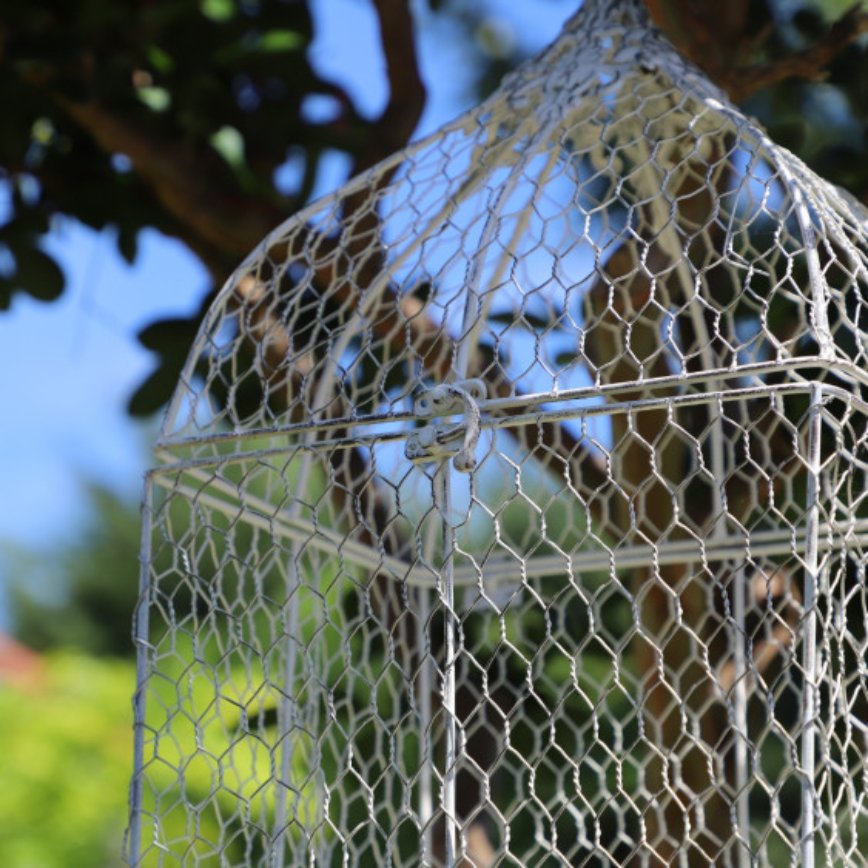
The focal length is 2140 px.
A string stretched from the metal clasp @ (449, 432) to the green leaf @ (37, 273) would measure 48.3 centimeters.
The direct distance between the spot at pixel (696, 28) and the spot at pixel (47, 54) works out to 32.2 centimeters.
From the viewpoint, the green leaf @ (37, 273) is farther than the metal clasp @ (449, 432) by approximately 42.1 centimeters.
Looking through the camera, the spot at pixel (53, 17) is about 111.6 centimeters away.
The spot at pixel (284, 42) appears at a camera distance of 113.2 centimeters.
